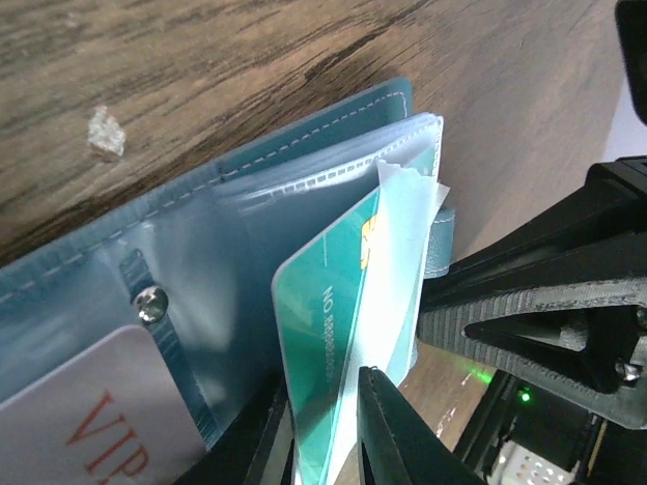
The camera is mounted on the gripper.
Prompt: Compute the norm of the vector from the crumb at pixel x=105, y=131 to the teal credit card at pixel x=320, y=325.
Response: Best guess: 1.9 in.

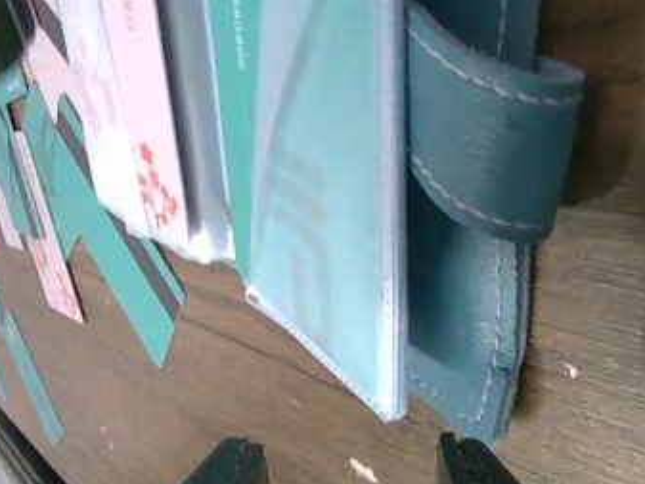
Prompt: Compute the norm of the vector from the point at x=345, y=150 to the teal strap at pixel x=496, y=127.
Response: Best guess: 1.1 in.

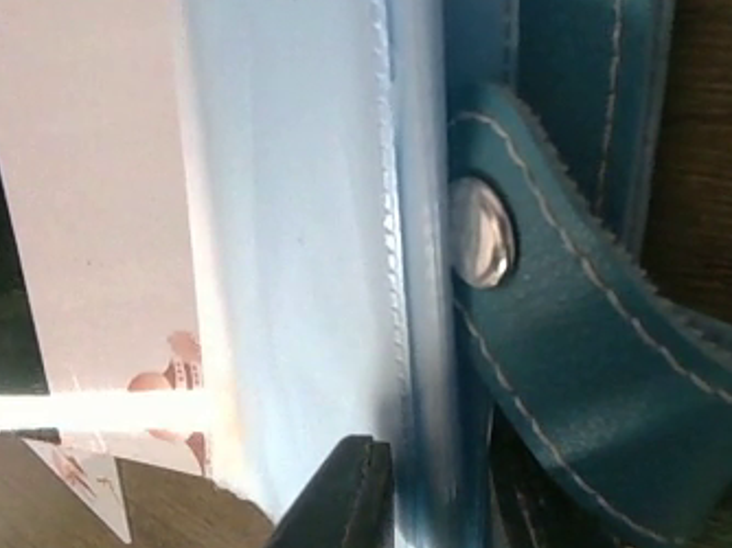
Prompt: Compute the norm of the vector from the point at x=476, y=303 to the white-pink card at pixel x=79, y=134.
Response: Best guess: 2.7 in.

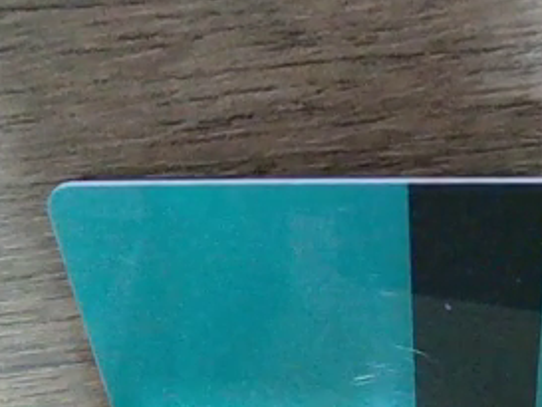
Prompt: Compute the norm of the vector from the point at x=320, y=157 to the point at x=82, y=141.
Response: Best guess: 0.9 in.

